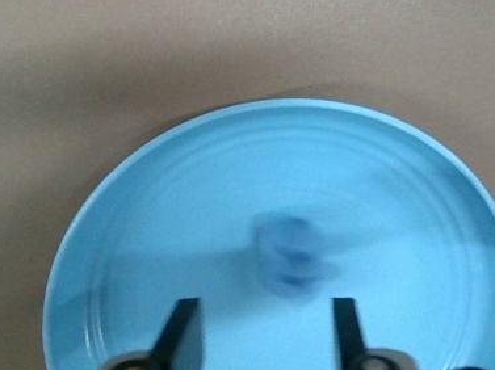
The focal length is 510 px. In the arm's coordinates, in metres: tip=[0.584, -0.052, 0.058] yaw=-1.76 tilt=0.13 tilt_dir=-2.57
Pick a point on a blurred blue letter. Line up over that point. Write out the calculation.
Blurred blue letter: at (290, 252)
Going straight down, the gripper lands at: (261, 249)
Gap right in the image ≈ 0.013 m
Gap up in the image ≈ -0.002 m
Image right, in the arm's axes = (cos(yaw), sin(yaw)) = (cos(-1.76), sin(-1.76)) = (-0.188, -0.982)
Image up, in the arm's axes = (-sin(yaw), cos(yaw)) = (0.982, -0.188)
Move = gap right · image right + gap up · image up = 0.013 · (-0.188, -0.982) + (-0.002) · (0.982, -0.188) = (-0.004, -0.012) m
New position = tip + move = (0.584, -0.052) + (-0.004, -0.012) = (0.580, -0.064) m
Distance to move = √((-0.004)² + (-0.012)²) = 0.013 m
Lined up to begin with (within 0.02 m)? 0.013 < 0.02, so yes
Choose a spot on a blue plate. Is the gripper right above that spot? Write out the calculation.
Blue plate: at (428, 202)
Going straight down, the gripper lands at: (261, 249)
Gap right in the image ≈ 0.072 m
Gap up in the image ≈ 0.019 m
Image right, in the arm's axes = (cos(yaw), sin(yaw)) = (cos(-1.76), sin(-1.76)) = (-0.188, -0.982)
Image up, in the arm's axes = (-sin(yaw), cos(yaw)) = (0.982, -0.188)
Move = gap right · image right + gap up · image up = 0.072 · (-0.188, -0.982) + 0.019 · (0.982, -0.188) = (0.005, -0.074) m
New position = tip + move = (0.584, -0.052) + (0.005, -0.074) = (0.589, -0.126) m
Distance to move = √(0.005² + (-0.074)²) = 0.074 m
Lined up (within 0.02 m)? 0.074 ≥ 0.02, so no
